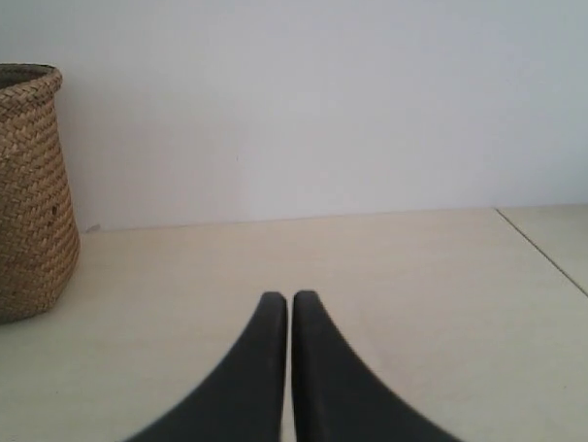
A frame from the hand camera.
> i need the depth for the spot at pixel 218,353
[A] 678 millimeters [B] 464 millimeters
B
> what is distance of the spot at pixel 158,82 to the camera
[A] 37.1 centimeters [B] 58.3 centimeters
B
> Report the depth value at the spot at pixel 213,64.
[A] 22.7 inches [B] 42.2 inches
A
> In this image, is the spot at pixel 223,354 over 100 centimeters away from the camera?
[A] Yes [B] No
B
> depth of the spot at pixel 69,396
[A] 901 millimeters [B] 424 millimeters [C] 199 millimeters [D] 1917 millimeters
B
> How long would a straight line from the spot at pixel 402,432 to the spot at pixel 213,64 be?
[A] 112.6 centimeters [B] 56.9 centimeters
B
